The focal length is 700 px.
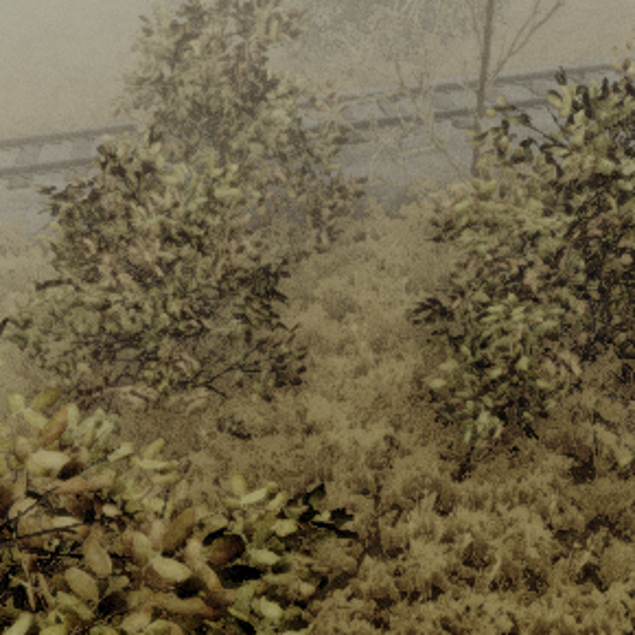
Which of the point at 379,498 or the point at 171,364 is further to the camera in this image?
the point at 379,498

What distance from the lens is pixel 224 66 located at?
30.1ft

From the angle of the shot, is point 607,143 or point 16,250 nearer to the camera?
point 607,143

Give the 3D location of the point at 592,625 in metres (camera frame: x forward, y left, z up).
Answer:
(5.45, -2.27, -2.54)

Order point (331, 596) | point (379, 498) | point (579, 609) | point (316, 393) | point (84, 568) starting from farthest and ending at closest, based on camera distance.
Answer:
point (316, 393), point (379, 498), point (331, 596), point (579, 609), point (84, 568)

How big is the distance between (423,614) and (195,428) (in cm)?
325

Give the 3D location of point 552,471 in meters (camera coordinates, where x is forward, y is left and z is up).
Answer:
(7.00, -2.39, -1.60)

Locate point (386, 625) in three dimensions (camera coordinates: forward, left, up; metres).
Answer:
(5.78, -0.61, -2.71)

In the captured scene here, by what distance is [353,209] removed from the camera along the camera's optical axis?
11.7m

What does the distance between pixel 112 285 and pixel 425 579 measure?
3.96 metres

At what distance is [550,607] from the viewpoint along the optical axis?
5.60 metres

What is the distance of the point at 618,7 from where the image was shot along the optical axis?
21.3 m

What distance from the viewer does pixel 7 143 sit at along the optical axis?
47.2ft

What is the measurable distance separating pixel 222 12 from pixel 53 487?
8395 millimetres

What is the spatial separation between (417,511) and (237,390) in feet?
8.94

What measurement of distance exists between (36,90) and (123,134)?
9.97 meters

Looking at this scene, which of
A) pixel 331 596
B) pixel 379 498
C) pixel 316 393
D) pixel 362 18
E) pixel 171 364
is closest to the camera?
pixel 331 596

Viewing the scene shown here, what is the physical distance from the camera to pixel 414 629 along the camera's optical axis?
18.1 ft

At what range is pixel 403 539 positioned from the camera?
248 inches

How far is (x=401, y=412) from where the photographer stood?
763 centimetres

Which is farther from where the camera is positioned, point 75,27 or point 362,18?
point 75,27

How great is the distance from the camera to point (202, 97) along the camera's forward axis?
1009 cm

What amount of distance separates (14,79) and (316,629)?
18.6 meters
